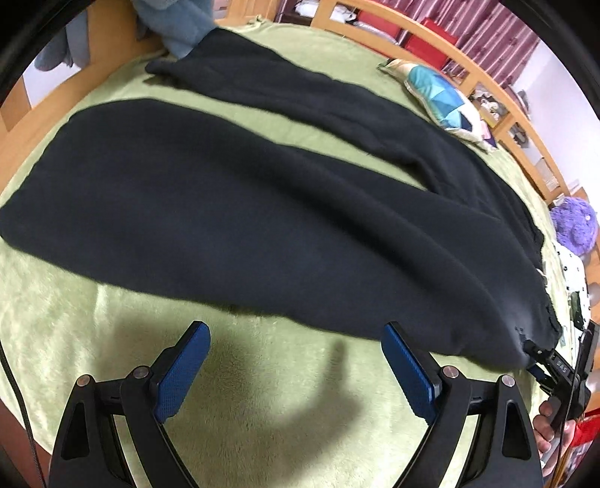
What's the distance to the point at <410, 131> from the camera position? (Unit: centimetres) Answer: I'd say 28.3 centimetres.
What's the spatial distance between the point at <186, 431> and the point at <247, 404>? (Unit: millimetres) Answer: roughly 42 millimetres
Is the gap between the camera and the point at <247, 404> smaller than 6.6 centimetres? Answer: No
